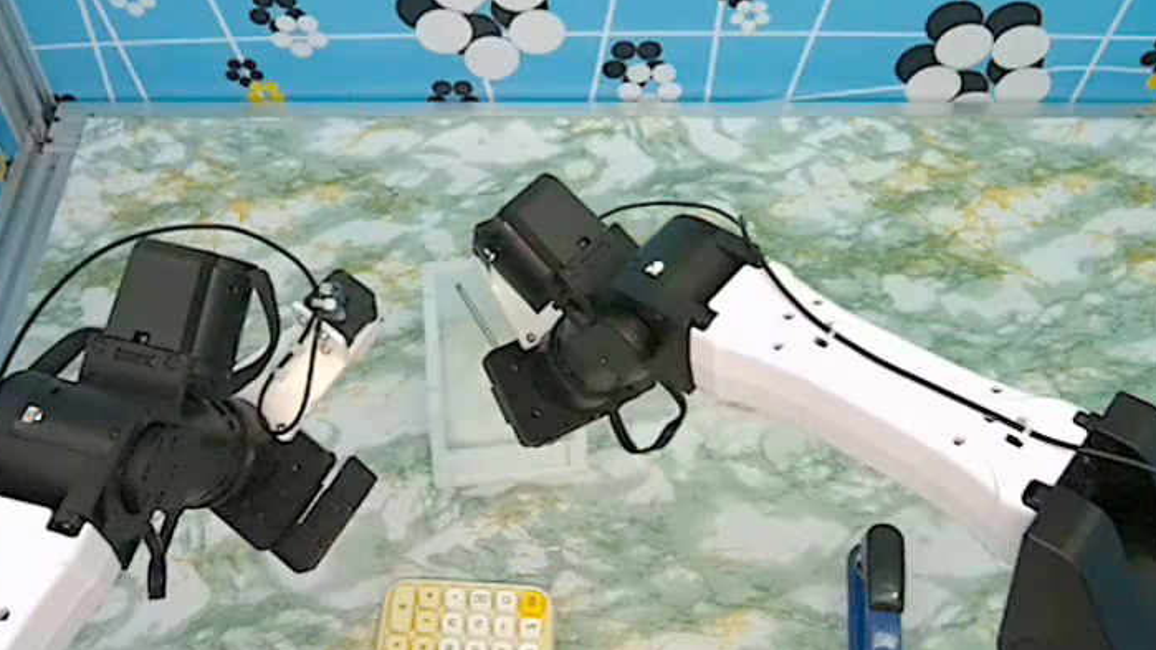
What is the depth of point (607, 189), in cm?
117.0
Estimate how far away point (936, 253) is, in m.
1.111
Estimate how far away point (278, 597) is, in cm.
91.2
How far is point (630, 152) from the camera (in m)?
1.198
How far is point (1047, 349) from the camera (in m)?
1.044
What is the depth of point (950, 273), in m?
1.095
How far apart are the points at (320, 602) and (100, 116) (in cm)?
57.9
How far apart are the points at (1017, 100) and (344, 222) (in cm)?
69.8
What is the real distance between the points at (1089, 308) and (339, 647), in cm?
69.8
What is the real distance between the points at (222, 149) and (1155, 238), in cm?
88.6
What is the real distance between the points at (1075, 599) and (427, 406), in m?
0.529
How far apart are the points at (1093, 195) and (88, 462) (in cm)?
97.6
